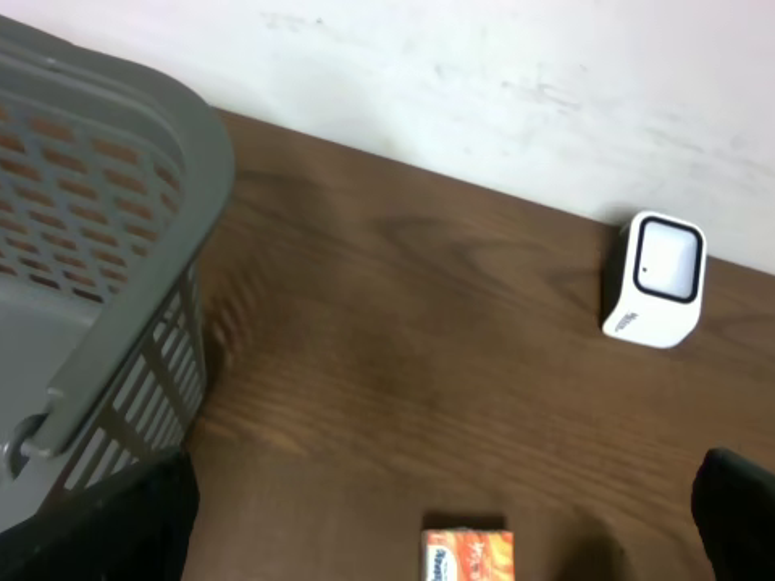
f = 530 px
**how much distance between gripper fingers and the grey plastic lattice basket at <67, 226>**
379mm

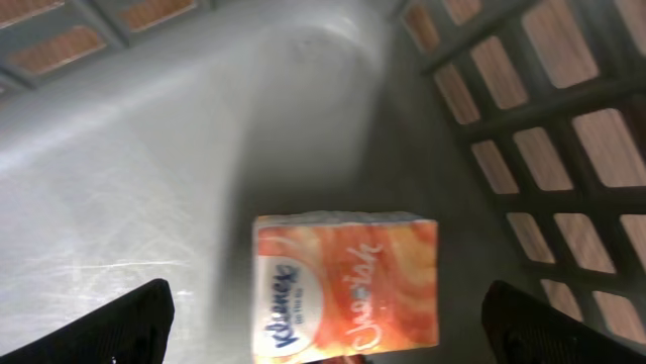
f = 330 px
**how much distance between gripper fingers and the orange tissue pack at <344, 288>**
29mm

